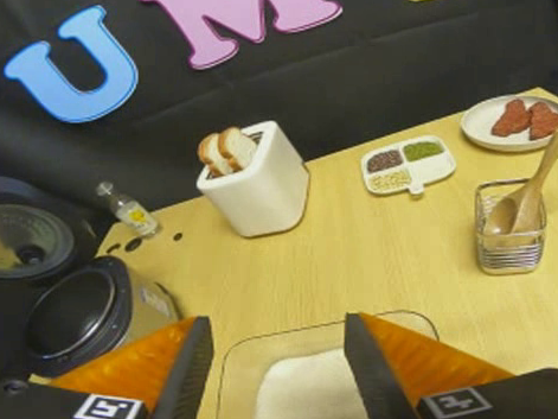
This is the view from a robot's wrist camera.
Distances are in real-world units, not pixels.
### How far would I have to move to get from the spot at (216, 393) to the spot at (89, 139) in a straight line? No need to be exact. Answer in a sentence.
I'd say 733 mm.

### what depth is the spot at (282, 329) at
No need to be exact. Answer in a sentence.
I'd estimate 444 mm.

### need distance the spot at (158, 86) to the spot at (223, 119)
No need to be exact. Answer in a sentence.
They're about 173 mm apart.

